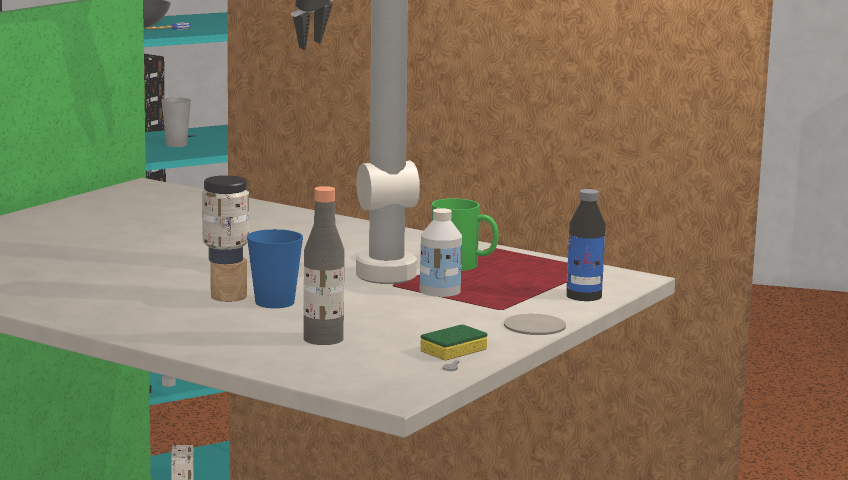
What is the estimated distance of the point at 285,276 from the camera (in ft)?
9.368

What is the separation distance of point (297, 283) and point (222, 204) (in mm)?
230

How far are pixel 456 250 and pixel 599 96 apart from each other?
64.2 centimetres

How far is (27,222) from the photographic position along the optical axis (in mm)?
3343

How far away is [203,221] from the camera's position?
9.433ft

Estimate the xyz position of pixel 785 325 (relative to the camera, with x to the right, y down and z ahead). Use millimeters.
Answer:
(1187, 281, 5990)

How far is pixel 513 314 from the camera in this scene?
2.870 metres

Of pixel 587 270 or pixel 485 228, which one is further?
pixel 485 228

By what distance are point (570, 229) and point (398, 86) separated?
0.361 metres

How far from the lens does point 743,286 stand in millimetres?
3359

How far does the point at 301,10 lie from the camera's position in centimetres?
329.9

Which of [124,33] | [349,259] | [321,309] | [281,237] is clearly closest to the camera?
[321,309]

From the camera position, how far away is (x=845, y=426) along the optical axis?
16.732 ft

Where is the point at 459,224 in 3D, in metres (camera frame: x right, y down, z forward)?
(0.060, -0.026, 3.074)

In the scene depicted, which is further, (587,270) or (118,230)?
(118,230)

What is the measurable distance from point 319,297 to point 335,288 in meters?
0.027

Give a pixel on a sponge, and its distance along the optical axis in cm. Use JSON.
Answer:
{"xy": [453, 342], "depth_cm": 264.7}

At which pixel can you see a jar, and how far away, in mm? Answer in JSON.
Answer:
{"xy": [225, 212], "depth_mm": 2850}

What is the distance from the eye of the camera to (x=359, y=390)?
2515 millimetres
